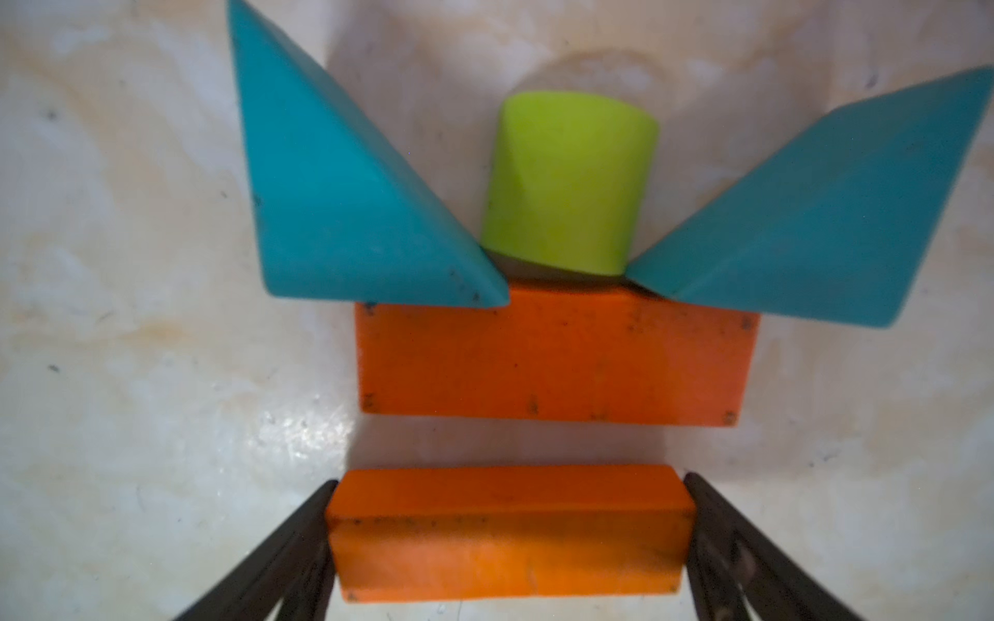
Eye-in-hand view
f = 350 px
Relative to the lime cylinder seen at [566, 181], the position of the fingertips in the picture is lower.
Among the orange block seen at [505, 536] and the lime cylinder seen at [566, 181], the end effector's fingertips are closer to the orange block.
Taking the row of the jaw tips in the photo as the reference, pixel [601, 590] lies below it.
